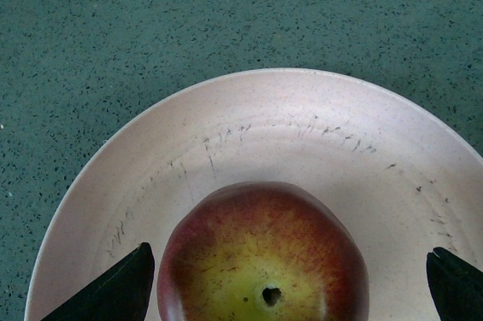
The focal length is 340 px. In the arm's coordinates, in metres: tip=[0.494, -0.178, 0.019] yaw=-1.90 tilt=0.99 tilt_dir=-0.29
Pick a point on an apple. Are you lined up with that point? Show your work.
Apple: pixel (262, 281)
Where the gripper would land if lowered vertically: (287, 257)
Gap right in the picture ≈ -0.007 m
Gap up in the picture ≈ -0.007 m
Picture right, in the arm's axes = (cos(yaw), sin(yaw)) = (cos(-1.90), sin(-1.90)) = (-0.323, -0.946)
Picture up, in the arm's axes = (-sin(yaw), cos(yaw)) = (0.946, -0.323)
Move = gap right × picture right + gap up × picture up = -0.007 × (-0.323, -0.946) + (-0.007) × (0.946, -0.323) = (-0.004, 0.009) m
New position = tip + move = (0.494, -0.178) + (-0.004, 0.009) = (0.490, -0.169) m
Distance to move = √((-0.004)² + 0.009²) = 0.010 m
Lined up (within 0.02 m)? 0.010 < 0.02, so yes
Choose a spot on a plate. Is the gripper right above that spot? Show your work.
Plate: pixel (407, 185)
Where the gripper would land if lowered vertically: (287, 257)
Gap right in the picture ≈ 0.068 m
Gap up in the picture ≈ 0.055 m
Picture right, in the arm's axes = (cos(yaw), sin(yaw)) = (cos(-1.90), sin(-1.90)) = (-0.323, -0.946)
Picture up, in the arm's axes = (-sin(yaw), cos(yaw)) = (0.946, -0.323)
Move = gap right × picture right + gap up × picture up = 0.068 × (-0.323, -0.946) + 0.055 × (0.946, -0.323) = (0.030, -0.082) m
New position = tip + move = (0.494, -0.178) + (0.030, -0.082) = (0.524, -0.260) m
Distance to move = √(0.030² + (-0.082)²) = 0.087 m
Lined up (within 0.02 m)? 0.087 ≥ 0.02, so no
